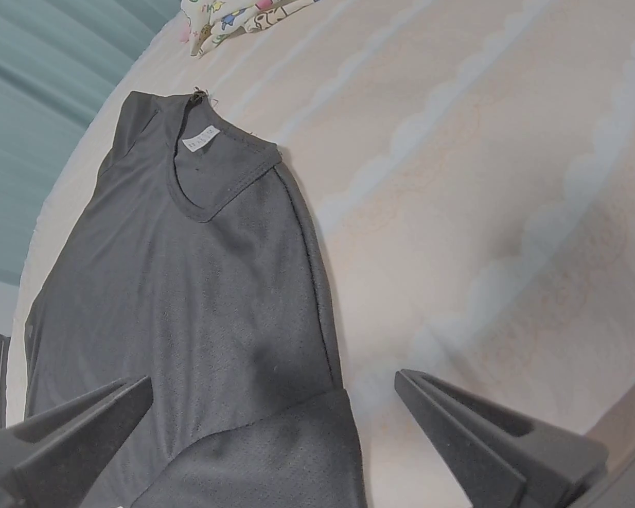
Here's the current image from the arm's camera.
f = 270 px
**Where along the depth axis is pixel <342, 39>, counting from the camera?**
18 cm

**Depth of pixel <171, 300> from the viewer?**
16 cm

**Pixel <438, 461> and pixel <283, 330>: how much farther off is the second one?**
4 cm

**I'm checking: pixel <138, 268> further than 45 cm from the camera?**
no

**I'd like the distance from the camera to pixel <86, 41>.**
79 cm

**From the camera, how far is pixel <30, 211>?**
117 cm

